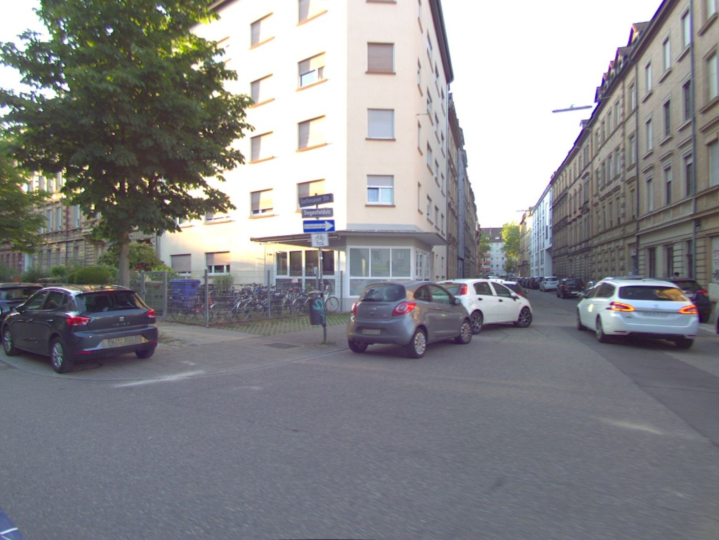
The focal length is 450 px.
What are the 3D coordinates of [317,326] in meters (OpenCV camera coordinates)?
(-1.35, 1.72, 14.15)

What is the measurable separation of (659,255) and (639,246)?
9.70ft

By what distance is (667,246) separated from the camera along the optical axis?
83.8ft

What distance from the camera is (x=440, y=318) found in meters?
9.39

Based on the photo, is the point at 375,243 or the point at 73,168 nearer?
the point at 73,168

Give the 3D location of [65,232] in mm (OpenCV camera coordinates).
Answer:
(-25180, -3077, 36722)

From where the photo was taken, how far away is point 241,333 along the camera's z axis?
487 inches

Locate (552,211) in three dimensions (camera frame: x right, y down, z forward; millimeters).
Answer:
(28892, -8553, 69985)

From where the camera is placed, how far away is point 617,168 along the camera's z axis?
34.3 meters

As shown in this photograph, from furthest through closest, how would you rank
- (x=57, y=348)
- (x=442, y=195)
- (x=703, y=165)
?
(x=442, y=195) > (x=703, y=165) > (x=57, y=348)

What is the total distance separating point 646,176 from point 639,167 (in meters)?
1.58

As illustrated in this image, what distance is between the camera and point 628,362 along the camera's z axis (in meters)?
8.41

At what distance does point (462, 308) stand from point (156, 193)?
7908 mm

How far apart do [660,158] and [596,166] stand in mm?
16352

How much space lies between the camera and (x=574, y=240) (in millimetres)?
51472

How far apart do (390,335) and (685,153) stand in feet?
70.5

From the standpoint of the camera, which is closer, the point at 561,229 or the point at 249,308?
the point at 249,308

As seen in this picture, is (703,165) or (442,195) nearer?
(703,165)

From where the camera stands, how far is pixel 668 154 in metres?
24.1

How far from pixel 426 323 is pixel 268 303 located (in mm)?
7850

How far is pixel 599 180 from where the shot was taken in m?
38.9

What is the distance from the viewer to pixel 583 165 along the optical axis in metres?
45.5

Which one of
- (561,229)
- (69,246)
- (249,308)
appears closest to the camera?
(249,308)
